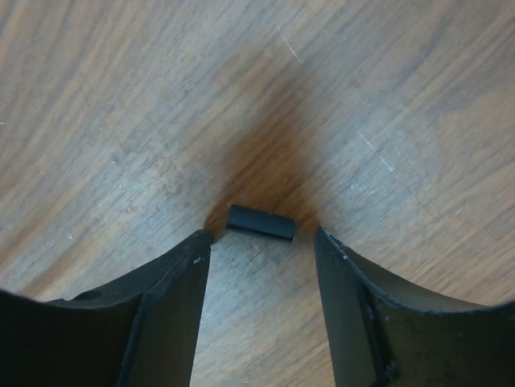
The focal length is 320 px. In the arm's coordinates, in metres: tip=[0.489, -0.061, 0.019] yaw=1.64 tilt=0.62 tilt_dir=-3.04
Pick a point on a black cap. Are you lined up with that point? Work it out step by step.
Black cap: at (261, 224)
Spot straight below the gripper: (260, 236)
Gap right in the picture ≈ 0.000 m
Gap up in the picture ≈ 0.007 m
Picture right, in the arm's axes = (cos(yaw), sin(yaw)) = (cos(1.64), sin(1.64)) = (-0.069, 0.998)
Picture up, in the arm's axes = (-sin(yaw), cos(yaw)) = (-0.998, -0.069)
Move = gap right × picture right + gap up × picture up = 0.000 × (-0.069, 0.998) + 0.007 × (-0.998, -0.069) = (-0.007, 0.000) m
Target = tip + move = (0.489, -0.061) + (-0.007, 0.000) = (0.482, -0.061) m
Length of the move = √((-0.007)² + 0.000²) = 0.007 m
Lined up (within 0.02 m)? 0.007 < 0.02, so yes
